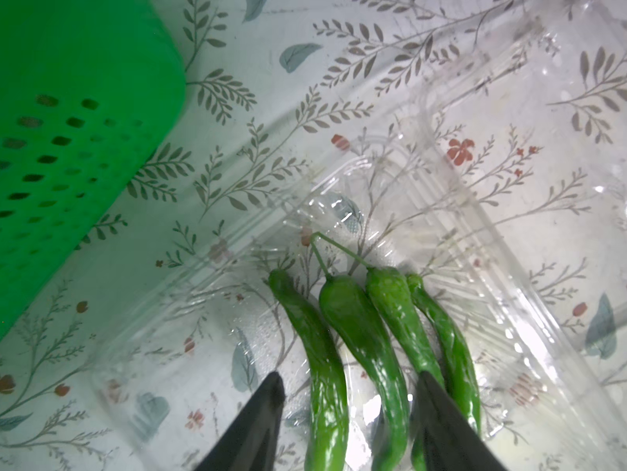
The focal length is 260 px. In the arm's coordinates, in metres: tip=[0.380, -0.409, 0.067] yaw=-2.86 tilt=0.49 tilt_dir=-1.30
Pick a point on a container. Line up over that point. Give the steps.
Container: at (181, 365)
Spot straight below the gripper: (346, 353)
Gap right in the image ≈ -0.090 m
Gap up in the image ≈ -0.015 m
Image right, in the arm's axes = (cos(yaw), sin(yaw)) = (cos(-2.86), sin(-2.86)) = (-0.961, -0.278)
Image up, in the arm's axes = (-sin(yaw), cos(yaw)) = (0.278, -0.961)
Move = gap right × image right + gap up × image up = -0.090 × (-0.961, -0.278) + (-0.015) × (0.278, -0.961) = (0.082, 0.039) m
Goal = tip + move = (0.380, -0.409) + (0.082, 0.039) = (0.462, -0.370) m
Length of the move = √(0.082² + 0.039²) = 0.091 m
Lined up before the move (within 0.02 m)? 0.091 ≥ 0.02, so no
